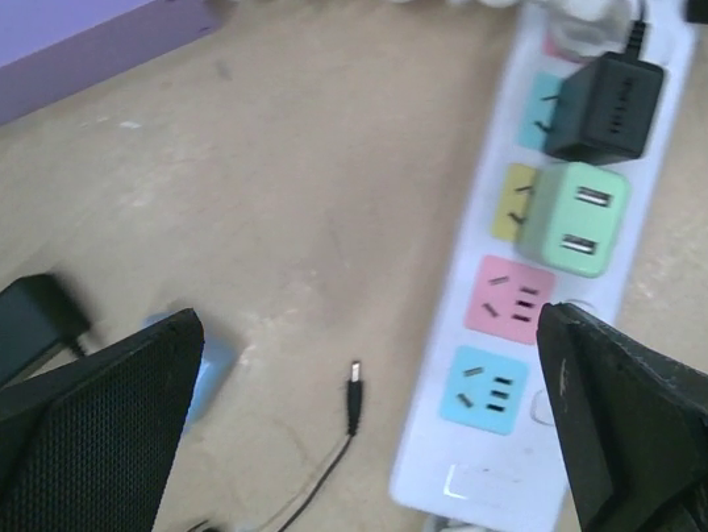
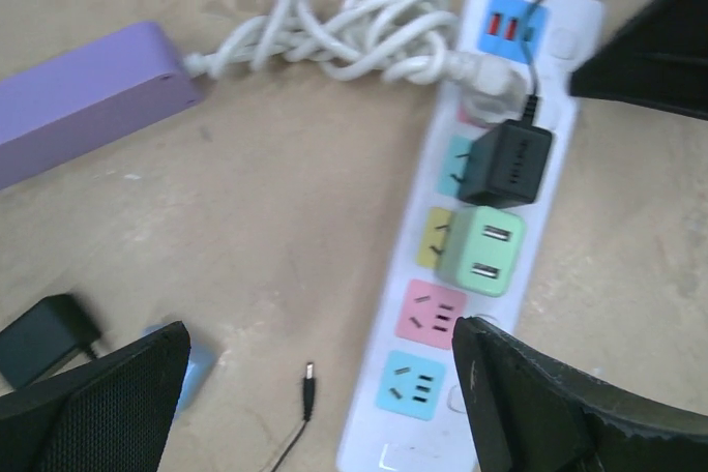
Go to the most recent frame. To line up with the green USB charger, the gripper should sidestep right.
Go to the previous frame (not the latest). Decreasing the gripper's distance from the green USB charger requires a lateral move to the right.
